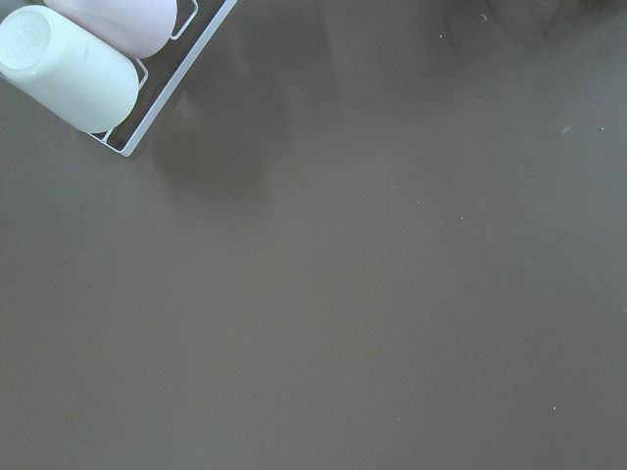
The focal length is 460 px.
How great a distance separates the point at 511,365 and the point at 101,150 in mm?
443

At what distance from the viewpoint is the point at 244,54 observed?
0.464 m

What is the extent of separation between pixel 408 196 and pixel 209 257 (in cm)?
19.7

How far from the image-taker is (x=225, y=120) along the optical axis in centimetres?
45.6

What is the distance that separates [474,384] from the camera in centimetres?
39.6

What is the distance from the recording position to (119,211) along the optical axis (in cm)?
45.4

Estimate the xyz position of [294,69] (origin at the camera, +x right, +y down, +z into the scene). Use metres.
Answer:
(-0.020, -0.169, 0.456)

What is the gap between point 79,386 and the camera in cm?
43.3

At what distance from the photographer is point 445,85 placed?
437 millimetres

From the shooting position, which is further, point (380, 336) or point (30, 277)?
point (30, 277)

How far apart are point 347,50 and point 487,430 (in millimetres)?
375

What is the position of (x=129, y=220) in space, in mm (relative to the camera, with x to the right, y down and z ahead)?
(-182, -17, 452)

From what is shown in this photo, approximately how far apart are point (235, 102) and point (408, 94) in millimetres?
170

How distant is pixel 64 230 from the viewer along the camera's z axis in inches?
18.02

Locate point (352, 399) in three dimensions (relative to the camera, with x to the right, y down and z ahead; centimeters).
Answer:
(3.4, 14.4, 40.5)

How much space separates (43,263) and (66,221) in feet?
0.155

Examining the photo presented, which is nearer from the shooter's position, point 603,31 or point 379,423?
point 379,423

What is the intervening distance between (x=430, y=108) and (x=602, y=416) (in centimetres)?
30.9

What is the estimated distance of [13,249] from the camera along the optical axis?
0.461m

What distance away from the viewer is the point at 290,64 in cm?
45.7

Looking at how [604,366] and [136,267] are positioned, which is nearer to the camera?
[604,366]
